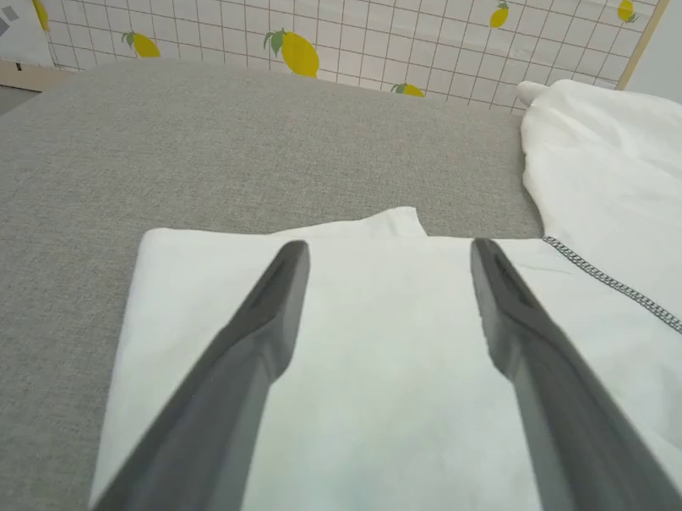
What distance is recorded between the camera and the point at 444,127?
0.329 metres

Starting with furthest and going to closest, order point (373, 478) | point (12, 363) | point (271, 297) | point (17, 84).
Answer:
1. point (17, 84)
2. point (12, 363)
3. point (373, 478)
4. point (271, 297)

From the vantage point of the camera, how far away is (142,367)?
15.7 cm

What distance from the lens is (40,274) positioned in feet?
0.628

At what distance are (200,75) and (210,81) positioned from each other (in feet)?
0.055

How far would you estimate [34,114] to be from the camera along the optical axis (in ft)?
1.003

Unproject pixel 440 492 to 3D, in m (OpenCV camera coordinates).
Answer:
(0.034, 0.079, 0.140)

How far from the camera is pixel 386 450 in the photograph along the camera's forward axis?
5.81 inches

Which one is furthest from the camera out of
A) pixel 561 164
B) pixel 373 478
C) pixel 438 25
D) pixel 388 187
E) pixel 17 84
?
pixel 17 84

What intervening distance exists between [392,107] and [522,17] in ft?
1.929

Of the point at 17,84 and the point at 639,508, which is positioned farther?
the point at 17,84

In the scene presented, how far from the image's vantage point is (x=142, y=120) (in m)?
0.295

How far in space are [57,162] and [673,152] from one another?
1.489 feet

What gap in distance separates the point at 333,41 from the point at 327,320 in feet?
2.614

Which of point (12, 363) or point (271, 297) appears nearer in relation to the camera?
point (271, 297)

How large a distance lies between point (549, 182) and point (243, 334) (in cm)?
24.9

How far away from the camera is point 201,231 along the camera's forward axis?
213 millimetres

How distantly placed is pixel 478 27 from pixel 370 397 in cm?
82.4

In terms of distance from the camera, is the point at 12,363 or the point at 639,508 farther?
the point at 12,363

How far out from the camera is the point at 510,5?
2.366ft

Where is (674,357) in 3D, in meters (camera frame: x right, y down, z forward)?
(0.154, 0.048, 0.177)

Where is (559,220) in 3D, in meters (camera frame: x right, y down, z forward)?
(0.132, -0.021, 0.237)

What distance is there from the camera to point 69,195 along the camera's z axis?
23.1 cm
